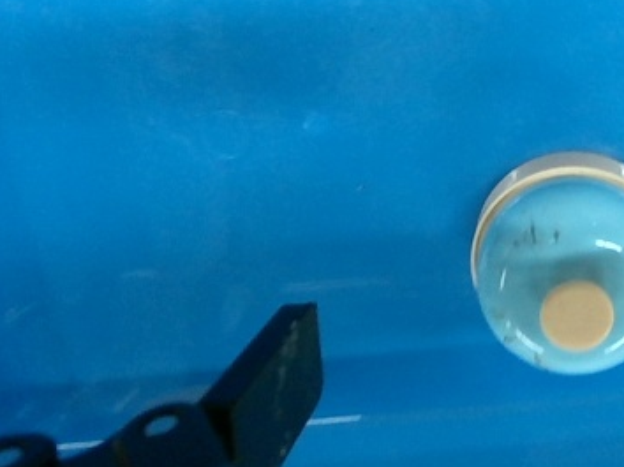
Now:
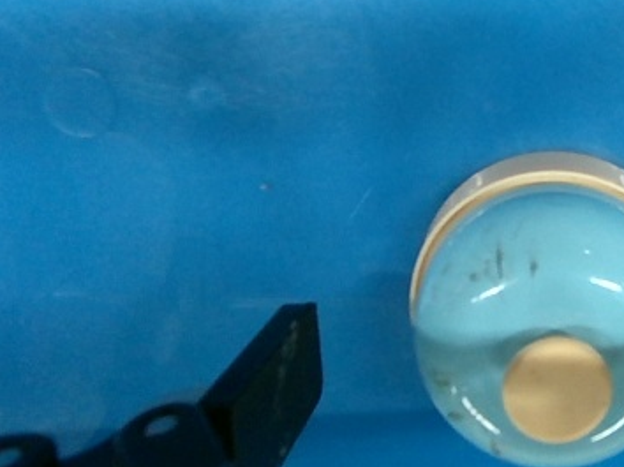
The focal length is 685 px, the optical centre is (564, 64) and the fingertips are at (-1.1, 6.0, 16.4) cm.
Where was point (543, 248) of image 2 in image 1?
[563, 223]
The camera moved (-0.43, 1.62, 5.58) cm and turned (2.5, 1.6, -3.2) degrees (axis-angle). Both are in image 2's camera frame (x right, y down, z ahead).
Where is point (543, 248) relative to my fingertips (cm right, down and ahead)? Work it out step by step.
Match in image 1: (563, 223)
Lens distortion: small
Without the rotation = (563, 223) rotated by (-2.5, -1.6, 3.2) degrees = (534, 254)
Disparity in x = 534 - 543 = -9 px, too small to triangulate
Depth by eye ≈ 13.2 cm
Right of the camera = (x - centre x) * depth / focal length = (543 - 564) * 13.2 / 685 = -0.4 cm
Down from the camera = (y - centre y) * depth / focal length = (248 - 64) * 13.2 / 685 = 3.5 cm
From the fingertips = (right, down, depth) - fingertips = (-0.4, 3.5, 13.2) - (-1.1, 6.0, 16.4) = (0.7, -2.5, -3.2) cm
Between the fingers? no
